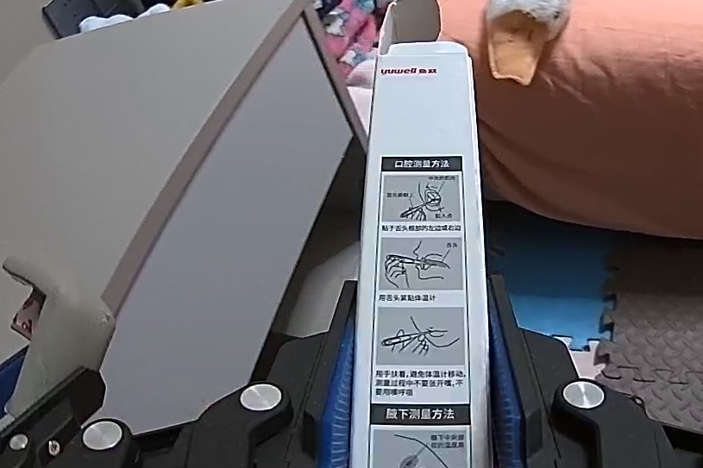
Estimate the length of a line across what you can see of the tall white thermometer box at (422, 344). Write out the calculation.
Physical size ≈ 2.5 cm
Endpoints: (356, 343), (487, 345)
Size in the image = √((487 - 356)² + (345 - 343)²) = 131 px
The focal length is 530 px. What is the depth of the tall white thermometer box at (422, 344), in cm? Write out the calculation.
Depth = focal length · physical size / size in the image = 530 · 2.5 / 131 = 10.1 cm
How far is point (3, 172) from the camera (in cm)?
38.5
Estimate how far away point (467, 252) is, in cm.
10.9
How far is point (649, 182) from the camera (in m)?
0.857
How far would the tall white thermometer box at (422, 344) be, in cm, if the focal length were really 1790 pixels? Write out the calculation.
Depth = focal length · physical size / size in the image = 1790 · 2.5 / 131 = 34.2 cm
